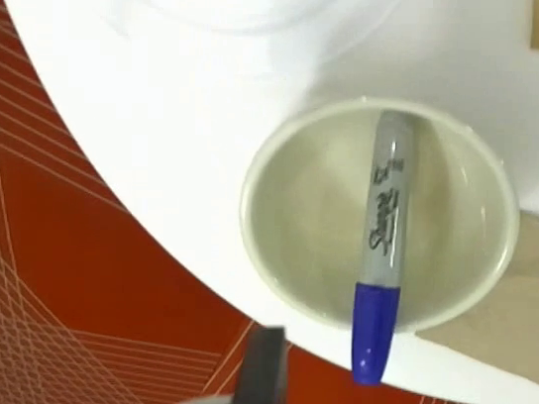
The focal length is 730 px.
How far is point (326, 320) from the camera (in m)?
0.378
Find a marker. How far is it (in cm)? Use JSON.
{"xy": [375, 310], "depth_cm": 35.7}
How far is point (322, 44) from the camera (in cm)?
34.9
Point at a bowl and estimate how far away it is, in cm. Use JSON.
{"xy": [304, 193], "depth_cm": 37.4}
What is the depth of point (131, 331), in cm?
79.7
